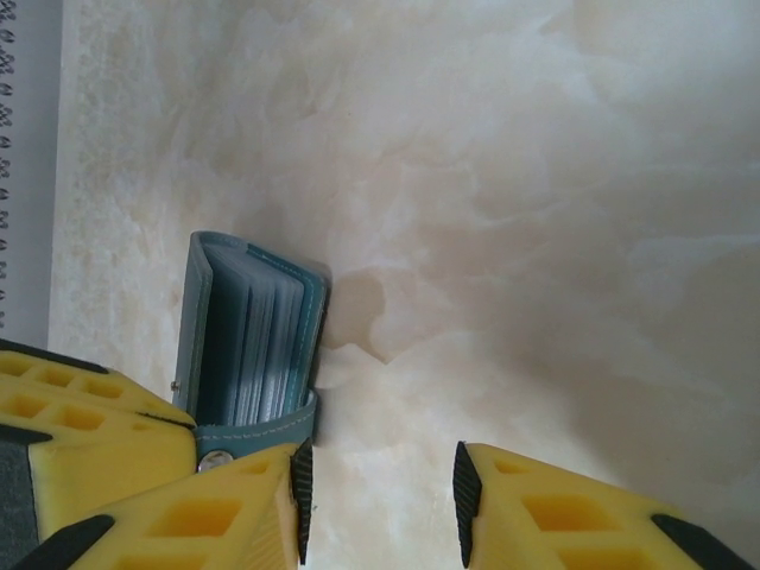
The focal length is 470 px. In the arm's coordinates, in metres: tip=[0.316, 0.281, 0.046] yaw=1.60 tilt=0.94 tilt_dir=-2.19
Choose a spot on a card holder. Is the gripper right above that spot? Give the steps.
Card holder: pixel (254, 305)
Spot straight below the gripper: (483, 436)
Offset right in the picture ≈ -0.072 m
Offset up in the picture ≈ 0.034 m
Picture right, in the arm's axes = (cos(yaw), sin(yaw)) = (cos(1.60), sin(1.60)) = (-0.029, 1.000)
Picture up, in the arm's axes = (-sin(yaw), cos(yaw)) = (-1.000, -0.029)
Move = offset right · picture right + offset up · picture up = -0.072 · (-0.029, 1.000) + 0.034 · (-1.000, -0.029) = (-0.032, -0.073) m
New position = tip + move = (0.316, 0.281) + (-0.032, -0.073) = (0.284, 0.208) m
Length of the move = √((-0.032)² + (-0.073)²) = 0.080 m
Lined up (within 0.02 m)? 0.080 ≥ 0.02, so no
